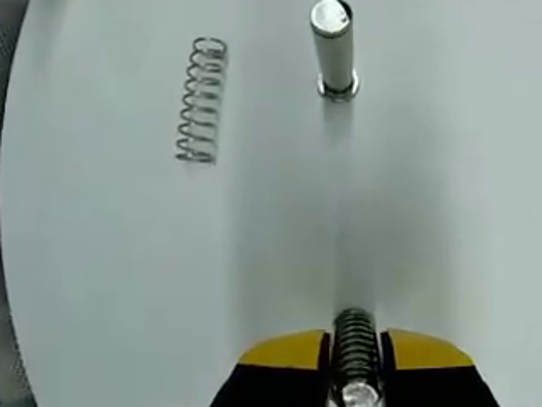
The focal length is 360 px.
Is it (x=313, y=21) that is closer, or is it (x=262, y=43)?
(x=313, y=21)

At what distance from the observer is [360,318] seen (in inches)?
5.06

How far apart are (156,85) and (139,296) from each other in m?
0.097

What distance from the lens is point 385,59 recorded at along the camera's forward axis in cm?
13.3

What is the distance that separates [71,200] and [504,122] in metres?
0.207

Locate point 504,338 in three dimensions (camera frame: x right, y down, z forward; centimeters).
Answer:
(9.5, 6.1, 12.1)

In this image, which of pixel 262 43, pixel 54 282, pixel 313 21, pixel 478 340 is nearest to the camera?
pixel 313 21

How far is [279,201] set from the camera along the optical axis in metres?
0.142

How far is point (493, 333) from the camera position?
12.2 cm

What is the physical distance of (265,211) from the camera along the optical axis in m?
0.143

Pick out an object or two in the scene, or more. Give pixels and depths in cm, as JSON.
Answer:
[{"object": "spring", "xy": [355, 362], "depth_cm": 10.3}]

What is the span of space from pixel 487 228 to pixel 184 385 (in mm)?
151

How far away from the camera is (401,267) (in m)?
0.131

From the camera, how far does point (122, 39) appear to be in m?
0.162

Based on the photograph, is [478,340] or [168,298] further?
[168,298]

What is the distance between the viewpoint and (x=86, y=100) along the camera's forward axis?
0.165 m

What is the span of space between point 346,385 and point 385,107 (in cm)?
10.4

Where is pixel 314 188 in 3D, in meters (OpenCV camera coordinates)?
(0.017, -0.006, 0.139)
